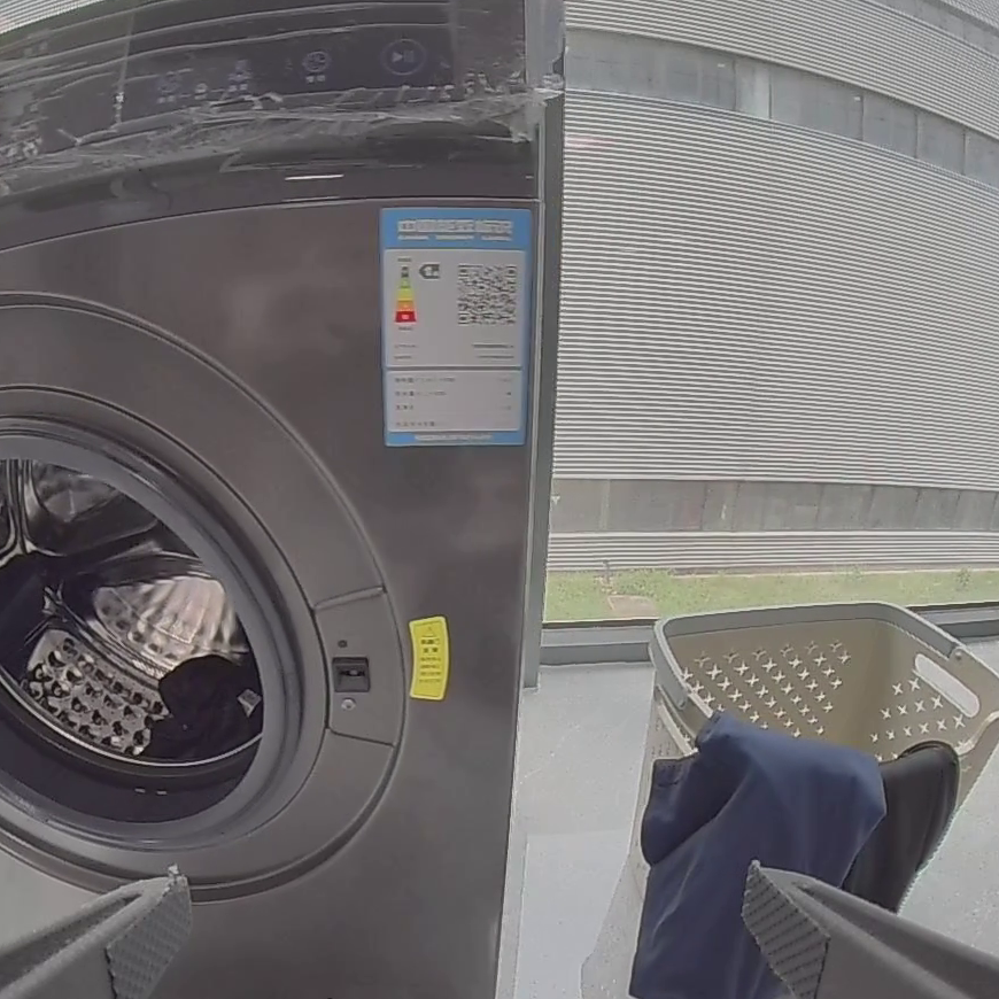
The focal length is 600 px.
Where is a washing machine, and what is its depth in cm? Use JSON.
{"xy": [123, 342], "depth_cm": 25.6}
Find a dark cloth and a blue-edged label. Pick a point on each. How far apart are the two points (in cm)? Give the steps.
Dark cloth: pixel (750, 796), depth ≈ 41.5 cm
Blue-edged label: pixel (451, 269), depth ≈ 24.4 cm
Offset in the image plane ≈ 37.9 cm
Depth offset = 41.5 − 24.4 = 17.1 cm
Straight-line distance = √(offset in the image plane² + depth offset²) = √(37.9² + 17.1²) = 41.6 cm
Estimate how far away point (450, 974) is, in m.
0.480
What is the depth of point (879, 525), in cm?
118.9
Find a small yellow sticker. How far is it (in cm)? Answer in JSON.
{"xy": [428, 636], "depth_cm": 32.4}
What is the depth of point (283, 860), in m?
0.411
